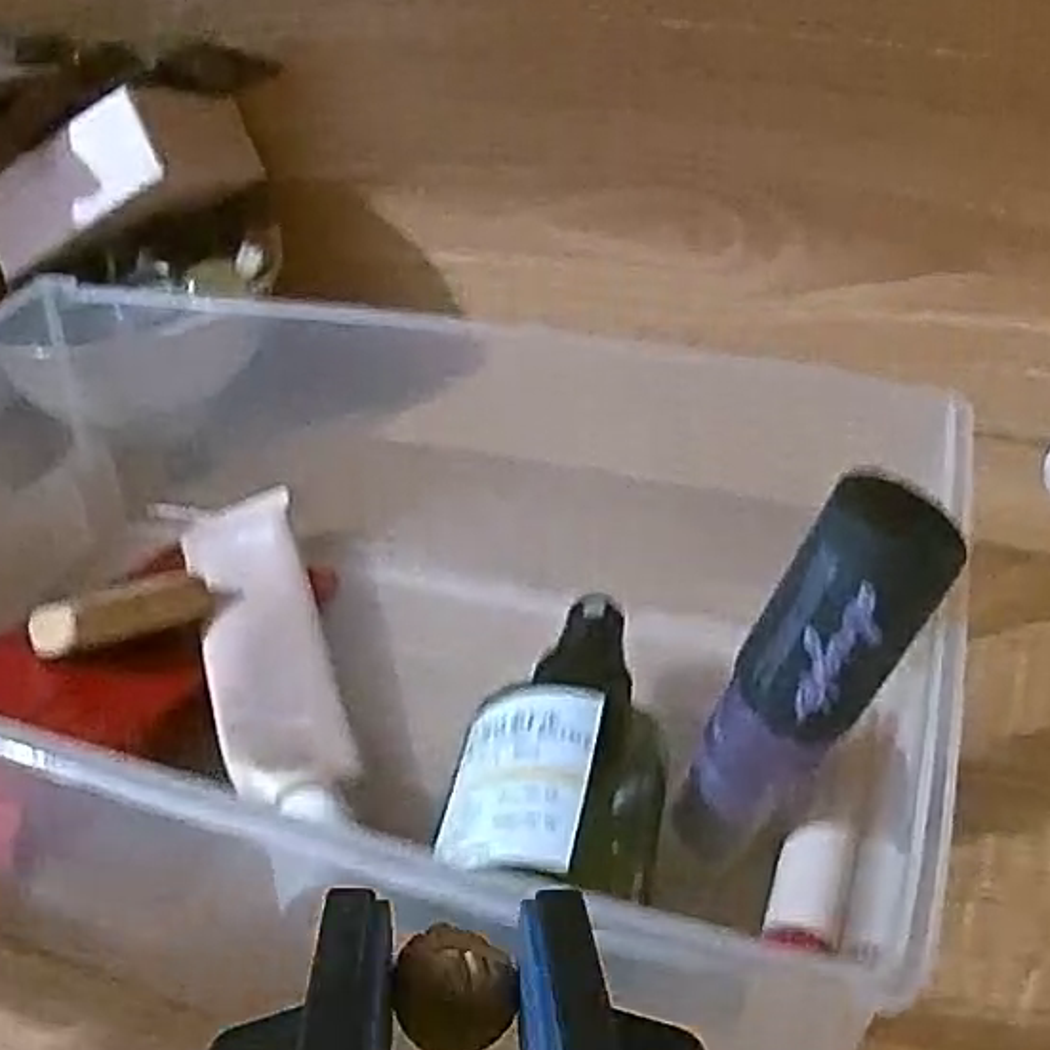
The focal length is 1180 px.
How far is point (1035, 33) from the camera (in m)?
0.282
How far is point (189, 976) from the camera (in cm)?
21.6
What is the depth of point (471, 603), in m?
0.318
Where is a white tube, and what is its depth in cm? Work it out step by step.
Location: (273, 694)
Edges: (209, 681), (327, 649)
Apparent size = √((327 - 209)² + (681 - 649)²) = 122 px
True size ≈ 3.0 cm
Depth = focal length · true size / apparent size = 1180 · 3.0 / 122 = 29.0 cm
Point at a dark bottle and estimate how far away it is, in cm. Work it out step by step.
Location: (559, 782)
Edges: (472, 721), (663, 757)
Apparent size = √((663 - 472)² + (757 - 721)²) = 194 px
True size ≈ 3.7 cm
Depth = focal length · true size / apparent size = 1180 · 3.7 / 194 = 22.5 cm
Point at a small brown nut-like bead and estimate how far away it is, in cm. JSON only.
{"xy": [454, 988], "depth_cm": 11.5}
